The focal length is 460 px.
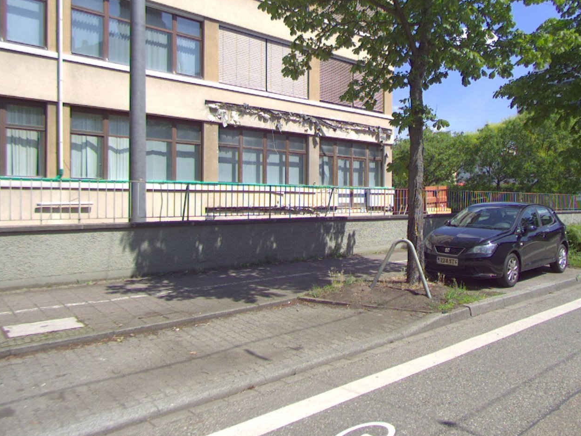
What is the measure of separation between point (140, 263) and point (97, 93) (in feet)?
33.9

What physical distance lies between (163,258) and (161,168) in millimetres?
10594

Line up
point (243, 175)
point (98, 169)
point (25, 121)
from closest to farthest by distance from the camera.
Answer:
1. point (25, 121)
2. point (98, 169)
3. point (243, 175)

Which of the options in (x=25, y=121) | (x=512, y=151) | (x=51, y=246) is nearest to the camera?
(x=51, y=246)

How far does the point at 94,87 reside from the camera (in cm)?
1648

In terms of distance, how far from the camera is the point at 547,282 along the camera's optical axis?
8.23 meters

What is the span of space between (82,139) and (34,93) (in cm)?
215

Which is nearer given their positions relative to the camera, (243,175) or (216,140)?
(216,140)

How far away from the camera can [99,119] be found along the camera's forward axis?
17168mm

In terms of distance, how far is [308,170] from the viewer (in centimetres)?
2305

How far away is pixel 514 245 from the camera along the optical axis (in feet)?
25.7

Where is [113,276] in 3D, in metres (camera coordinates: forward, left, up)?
(8.26, 3.10, -0.99)

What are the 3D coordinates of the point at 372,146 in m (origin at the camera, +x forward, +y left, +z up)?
(26.58, -4.79, 3.95)

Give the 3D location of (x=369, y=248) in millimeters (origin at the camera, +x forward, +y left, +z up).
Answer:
(12452, -2123, -785)

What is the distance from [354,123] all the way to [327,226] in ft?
47.8

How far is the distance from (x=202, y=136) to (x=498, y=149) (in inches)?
982

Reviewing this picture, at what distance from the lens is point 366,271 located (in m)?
9.23

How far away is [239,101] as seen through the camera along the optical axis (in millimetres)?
20263

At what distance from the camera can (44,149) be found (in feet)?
51.9

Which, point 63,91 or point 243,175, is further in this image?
point 243,175

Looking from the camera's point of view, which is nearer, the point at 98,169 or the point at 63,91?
the point at 63,91

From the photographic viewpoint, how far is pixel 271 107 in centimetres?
2137

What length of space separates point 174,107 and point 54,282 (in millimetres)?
11933
